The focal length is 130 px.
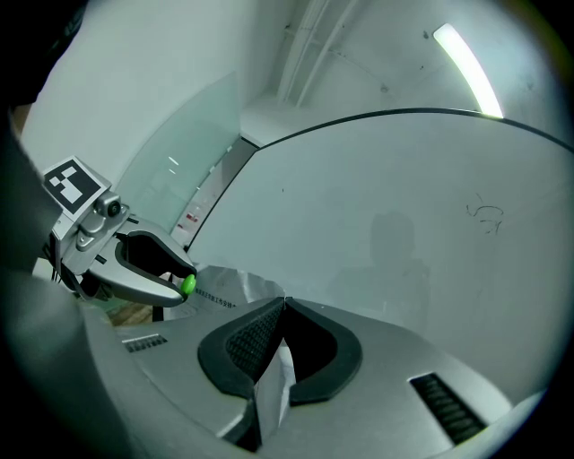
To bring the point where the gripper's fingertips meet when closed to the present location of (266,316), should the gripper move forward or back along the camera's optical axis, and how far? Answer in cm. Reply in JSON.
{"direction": "back", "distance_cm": 2.5}

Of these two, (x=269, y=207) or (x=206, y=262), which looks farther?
(x=206, y=262)

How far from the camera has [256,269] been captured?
0.209 metres

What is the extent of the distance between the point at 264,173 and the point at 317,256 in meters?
0.329

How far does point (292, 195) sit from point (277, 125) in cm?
199.5

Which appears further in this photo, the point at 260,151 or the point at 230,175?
the point at 230,175

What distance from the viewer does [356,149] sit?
21.4cm

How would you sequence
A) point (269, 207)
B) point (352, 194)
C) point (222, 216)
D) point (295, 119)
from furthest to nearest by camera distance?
point (295, 119), point (222, 216), point (269, 207), point (352, 194)

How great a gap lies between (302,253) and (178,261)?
0.155m

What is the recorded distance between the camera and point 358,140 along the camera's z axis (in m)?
0.224

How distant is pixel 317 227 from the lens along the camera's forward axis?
18.3 centimetres

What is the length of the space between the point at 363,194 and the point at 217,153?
165.2cm

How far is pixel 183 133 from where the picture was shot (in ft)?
2.455

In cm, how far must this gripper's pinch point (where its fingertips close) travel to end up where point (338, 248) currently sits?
8.4

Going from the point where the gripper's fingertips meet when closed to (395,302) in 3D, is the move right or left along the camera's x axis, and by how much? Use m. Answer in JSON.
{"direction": "right", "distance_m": 0.101}

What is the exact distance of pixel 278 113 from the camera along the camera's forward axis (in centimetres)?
167.5

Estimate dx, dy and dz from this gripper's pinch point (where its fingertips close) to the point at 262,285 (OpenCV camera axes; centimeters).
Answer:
(-1.9, 0.4, 2.3)

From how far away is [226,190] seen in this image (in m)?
0.555

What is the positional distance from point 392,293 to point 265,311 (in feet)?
0.360

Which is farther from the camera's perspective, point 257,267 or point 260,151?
point 260,151

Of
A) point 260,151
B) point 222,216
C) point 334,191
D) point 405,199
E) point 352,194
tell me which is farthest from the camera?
point 260,151

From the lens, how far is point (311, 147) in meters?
0.311

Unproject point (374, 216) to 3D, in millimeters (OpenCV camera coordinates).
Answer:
(101, -15, 142)

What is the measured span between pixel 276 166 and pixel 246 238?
0.228 m

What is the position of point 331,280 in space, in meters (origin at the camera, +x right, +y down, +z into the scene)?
(0.047, 0.055, 0.137)

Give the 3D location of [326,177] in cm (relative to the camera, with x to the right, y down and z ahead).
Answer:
(6.8, -9.1, 22.3)

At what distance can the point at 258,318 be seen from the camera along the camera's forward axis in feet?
0.245
